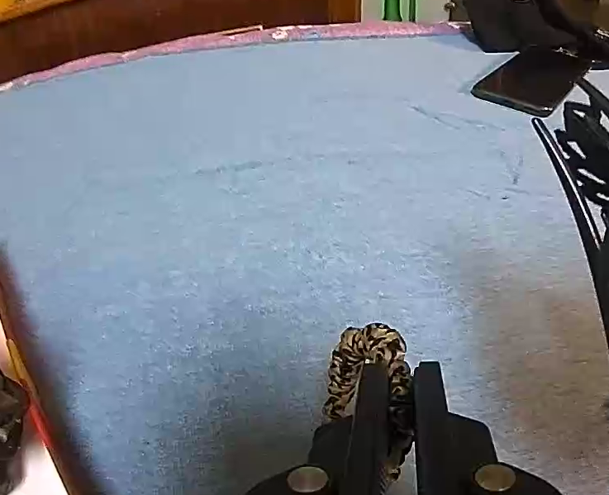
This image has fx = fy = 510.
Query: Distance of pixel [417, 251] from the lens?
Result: ~26.5 cm
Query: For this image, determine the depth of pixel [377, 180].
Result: ~31.9 cm
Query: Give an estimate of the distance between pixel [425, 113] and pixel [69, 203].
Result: ~28.0 cm
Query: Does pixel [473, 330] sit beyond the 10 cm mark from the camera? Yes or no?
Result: Yes
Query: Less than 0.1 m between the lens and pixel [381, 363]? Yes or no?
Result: No
